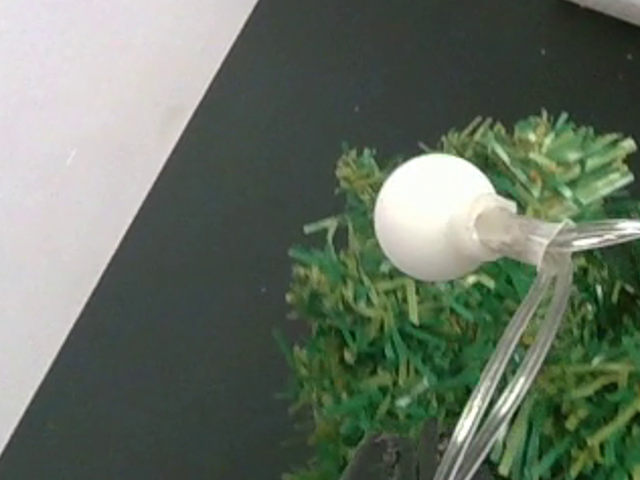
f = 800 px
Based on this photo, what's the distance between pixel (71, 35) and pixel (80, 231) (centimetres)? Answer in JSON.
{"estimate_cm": 16.3}
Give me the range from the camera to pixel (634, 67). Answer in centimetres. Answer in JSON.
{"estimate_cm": 50.2}
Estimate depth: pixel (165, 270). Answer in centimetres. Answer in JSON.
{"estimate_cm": 67.9}
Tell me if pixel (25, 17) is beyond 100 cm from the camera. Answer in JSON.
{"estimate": false}
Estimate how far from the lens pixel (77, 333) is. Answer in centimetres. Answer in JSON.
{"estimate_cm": 70.6}
